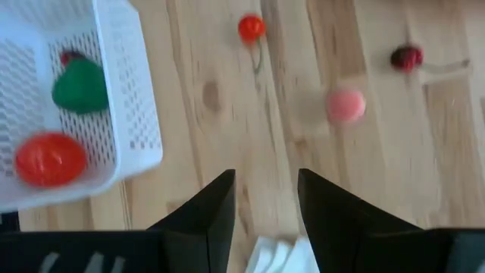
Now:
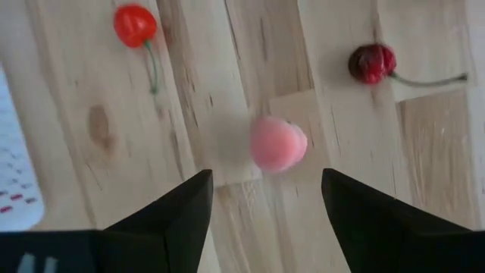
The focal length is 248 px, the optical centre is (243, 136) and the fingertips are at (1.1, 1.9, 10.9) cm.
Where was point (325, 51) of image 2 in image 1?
[375, 49]
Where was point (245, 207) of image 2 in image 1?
[316, 153]
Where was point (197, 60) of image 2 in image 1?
[287, 52]
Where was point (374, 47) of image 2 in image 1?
[409, 49]
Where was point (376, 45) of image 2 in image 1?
[409, 47]
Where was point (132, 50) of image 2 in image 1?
[242, 44]
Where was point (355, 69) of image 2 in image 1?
[397, 61]
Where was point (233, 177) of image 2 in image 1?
[308, 132]
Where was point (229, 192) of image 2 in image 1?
[305, 143]
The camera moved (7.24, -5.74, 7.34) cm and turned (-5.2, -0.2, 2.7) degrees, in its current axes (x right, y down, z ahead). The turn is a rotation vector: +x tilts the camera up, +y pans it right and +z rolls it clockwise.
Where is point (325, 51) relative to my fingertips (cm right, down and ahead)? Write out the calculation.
Match in image 1: (375, 49)
Lens distortion: small
Corrected for the turn = (375, 49) rotated by (5.2, 0.2, -2.7) degrees = (376, 16)
Shift in x = 376 − 325 = 51 px
Pixels from centre = 376 − 243 = 133 px
Depth = (focal length × move right − pixels from centre × move ahead) / shift = (248 × 7.24 − 133 × 7.34) / 51 = (1795.52 − 976.22) / 51 = 819.3 / 51 = 16.1 cm
Right of the camera = (x − centre x) × depth / focal length = (325 − 243) × 16.1 / 248 = 5.3 cm
Down from the camera = (y − centre y) × depth / focal length = (51 − 136) × 16.1 / 248 = -5.5 cm
From the fingertips = (right, down, depth) − fingertips = (5.3, -5.5, 16.1) − (1.1, 1.9, 10.9) = (4.2, -7.4, 5.2) cm
Between the fingers? no
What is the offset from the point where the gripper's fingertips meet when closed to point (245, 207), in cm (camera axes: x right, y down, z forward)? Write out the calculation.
Match in image 1: (316, 153)
Lens distortion: small
Corrected for the turn = (316, 153) rotated by (5.2, 0.2, -2.7) degrees = (317, 127)
Shift in y = 127 − 207 = -80 px
Pixels from centre = 127 − 136 = -9 px
Depth = (focal length × move down − pixels from centre × move ahead) / shift = (248 × (-5.74) − (-9) × 7.34) / (-80) = (-1423.52 − (-66.06)) / (-80) = -1357.46 / (-80) = 17.0 cm
Right of the camera = (x − centre x) × depth / focal length = (245 − 243) × 17.0 / 248 = 0.1 cm
Down from the camera = (y − centre y) × depth / focal length = (207 − 136) × 17.0 / 248 = 4.9 cm
From the fingertips = (right, down, depth) − fingertips = (0.1, 4.9, 17.0) − (1.1, 1.9, 10.9) = (-1.0, 3.0, 6.1) cm
Between the fingers? no
